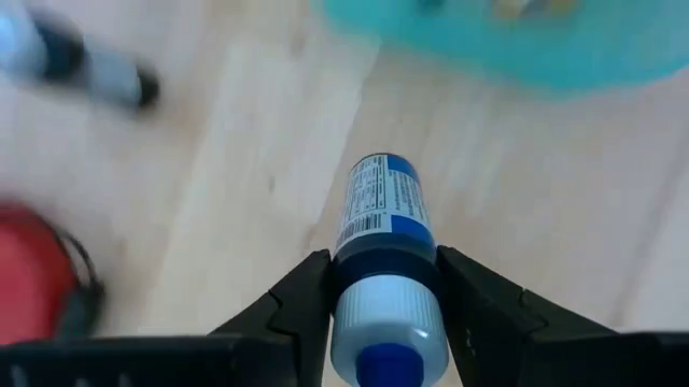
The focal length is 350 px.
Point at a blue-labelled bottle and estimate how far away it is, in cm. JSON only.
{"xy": [389, 350], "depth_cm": 7.2}
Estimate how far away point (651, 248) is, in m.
0.201
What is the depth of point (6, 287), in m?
0.214
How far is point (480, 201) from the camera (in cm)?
20.9
